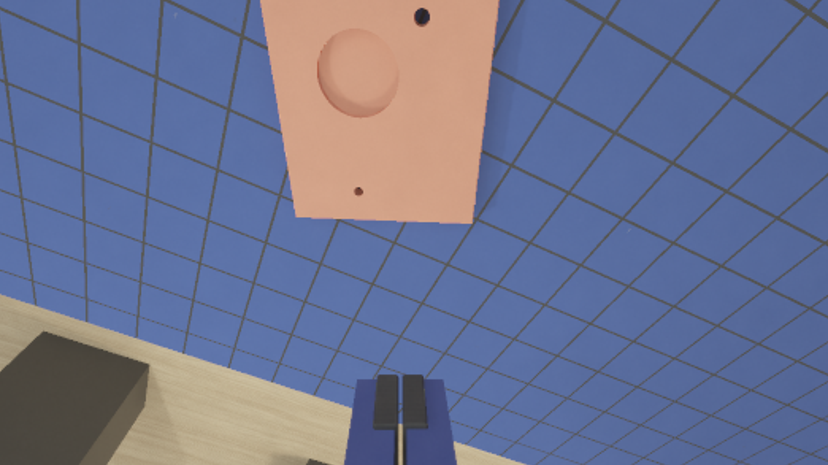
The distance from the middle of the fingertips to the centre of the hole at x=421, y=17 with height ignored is 9 cm.
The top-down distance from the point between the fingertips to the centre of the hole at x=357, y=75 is 7 cm.
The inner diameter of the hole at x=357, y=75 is 4 cm.
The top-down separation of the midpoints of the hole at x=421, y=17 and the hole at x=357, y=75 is 4 cm.
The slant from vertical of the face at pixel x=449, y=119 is 90 degrees.
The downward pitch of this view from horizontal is 58 degrees.
